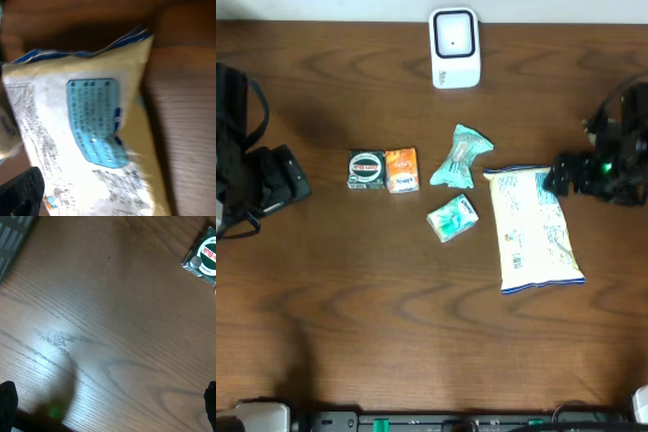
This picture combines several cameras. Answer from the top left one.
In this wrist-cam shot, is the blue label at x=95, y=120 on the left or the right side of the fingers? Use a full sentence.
Horizontally, the blue label at x=95, y=120 is offset from the gripper to the left.
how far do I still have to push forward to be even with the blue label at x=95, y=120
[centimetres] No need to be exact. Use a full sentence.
Moving straight along its axis, the tool tip reaches the level of the blue label at x=95, y=120 after 3 centimetres.
